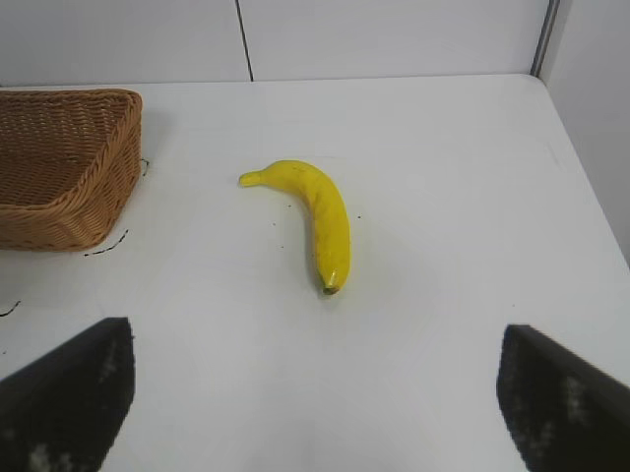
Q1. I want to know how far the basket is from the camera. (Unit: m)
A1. 0.578

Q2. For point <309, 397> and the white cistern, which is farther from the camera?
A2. Can't see any white cistern.

